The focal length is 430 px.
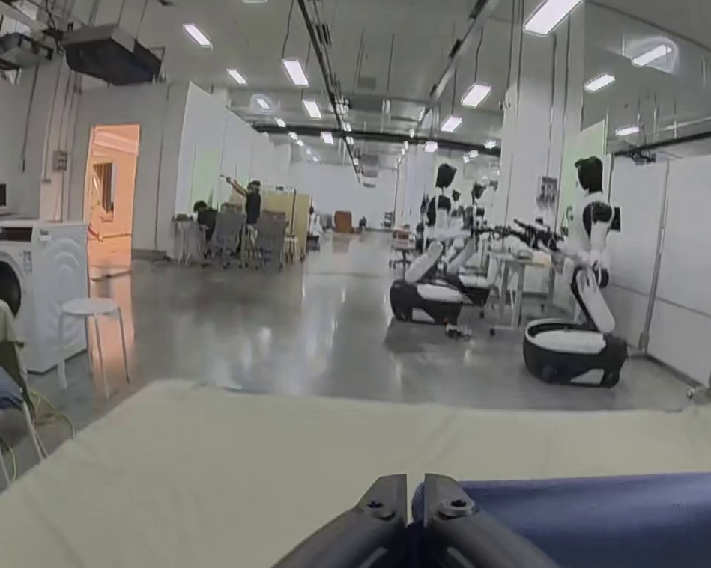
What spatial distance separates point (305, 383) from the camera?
257.1 cm

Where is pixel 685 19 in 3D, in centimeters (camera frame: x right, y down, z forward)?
(551.0, -476.3, 490.7)

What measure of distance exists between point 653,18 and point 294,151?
24.225 feet

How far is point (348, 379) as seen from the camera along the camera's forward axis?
105.78 inches

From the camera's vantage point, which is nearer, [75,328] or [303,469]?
[303,469]

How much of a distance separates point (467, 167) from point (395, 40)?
10.403 feet

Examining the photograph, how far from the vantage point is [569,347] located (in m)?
2.535

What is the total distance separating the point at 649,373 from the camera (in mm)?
2830

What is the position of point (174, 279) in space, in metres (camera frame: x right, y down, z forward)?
(-2.560, -0.074, 5.726)

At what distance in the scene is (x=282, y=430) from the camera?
95.3 centimetres

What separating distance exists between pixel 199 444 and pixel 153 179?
7.204 m

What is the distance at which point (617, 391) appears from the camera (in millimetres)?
2485

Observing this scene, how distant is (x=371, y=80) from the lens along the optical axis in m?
8.450

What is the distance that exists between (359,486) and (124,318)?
3603 millimetres

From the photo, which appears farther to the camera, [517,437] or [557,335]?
[557,335]

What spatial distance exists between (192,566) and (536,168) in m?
6.538

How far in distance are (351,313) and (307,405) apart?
3.426 metres

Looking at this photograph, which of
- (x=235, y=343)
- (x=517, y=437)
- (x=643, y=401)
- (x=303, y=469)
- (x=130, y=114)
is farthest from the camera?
(x=130, y=114)

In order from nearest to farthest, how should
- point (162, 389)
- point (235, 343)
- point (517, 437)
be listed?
point (517, 437), point (162, 389), point (235, 343)

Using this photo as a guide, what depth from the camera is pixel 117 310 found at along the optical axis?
6.755 feet

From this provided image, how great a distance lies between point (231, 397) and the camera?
3.642 feet

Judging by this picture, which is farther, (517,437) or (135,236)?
(135,236)

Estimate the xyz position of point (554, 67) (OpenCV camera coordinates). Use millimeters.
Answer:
(2999, -3456, 5621)
